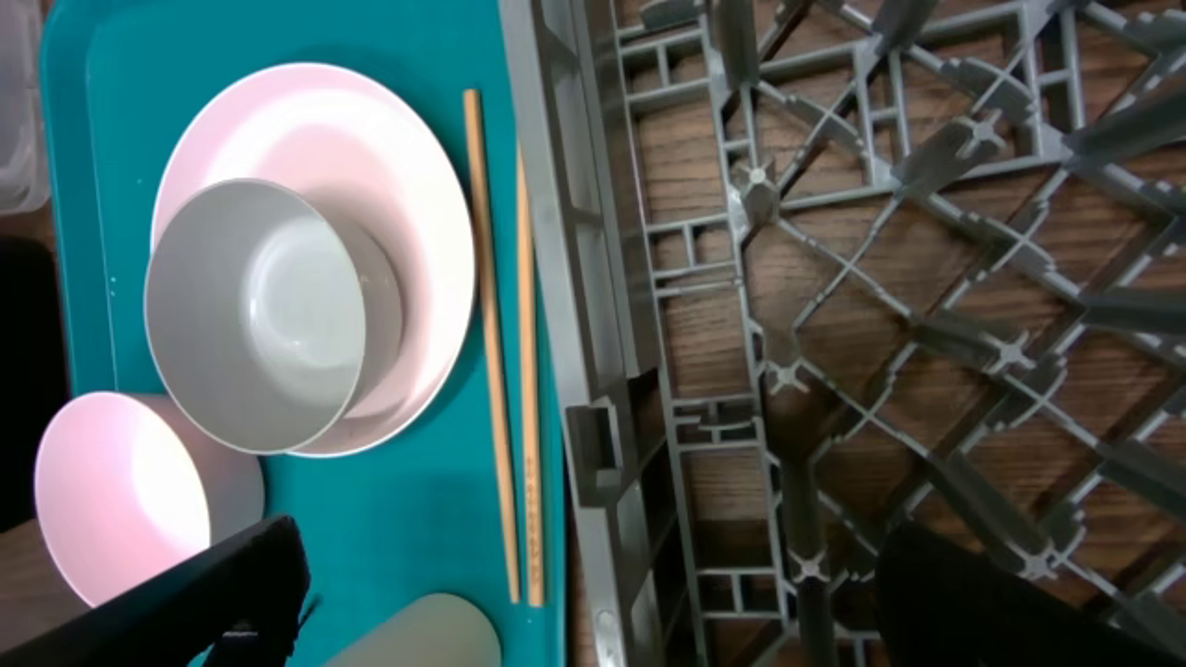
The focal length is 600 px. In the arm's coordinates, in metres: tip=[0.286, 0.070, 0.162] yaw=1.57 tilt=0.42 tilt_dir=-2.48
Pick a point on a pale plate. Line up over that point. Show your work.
Pale plate: pixel (306, 128)
Where the gripper would land: (695, 375)
Error right in the image ≈ -0.187 m
Error up in the image ≈ 0.112 m
Image right, in the arm's axes = (cos(yaw), sin(yaw)) = (cos(1.57), sin(1.57)) = (0.001, 1.000)
Image up, in the arm's axes = (-sin(yaw), cos(yaw)) = (-1.000, 0.001)
Move = error right × image right + error up × image up = -0.187 × (0.001, 1.000) + 0.112 × (-1.000, 0.001) = (-0.112, -0.187) m
Goal = tip + move = (0.286, 0.070) + (-0.112, -0.187) = (0.174, -0.117) m
Length of the move = √((-0.112)² + (-0.187)²) = 0.218 m
Lined up before the move (within 0.02 m)? 0.218 ≥ 0.02, so no
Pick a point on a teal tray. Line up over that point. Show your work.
Teal tray: pixel (393, 506)
Where the gripper would land: (695, 375)
Error right in the image ≈ -0.151 m
Error up in the image ≈ -0.076 m
Image right, in the arm's axes = (cos(yaw), sin(yaw)) = (cos(1.57), sin(1.57)) = (0.001, 1.000)
Image up, in the arm's axes = (-sin(yaw), cos(yaw)) = (-1.000, 0.001)
Move = error right × image right + error up × image up = -0.151 × (0.001, 1.000) + (-0.076) × (-1.000, 0.001) = (0.076, -0.151) m
Goal = tip + move = (0.286, 0.070) + (0.076, -0.151) = (0.362, -0.081) m
Length of the move = √(0.076² + (-0.151)²) = 0.169 m
Lined up before the move (within 0.02 m)? 0.169 ≥ 0.02, so no
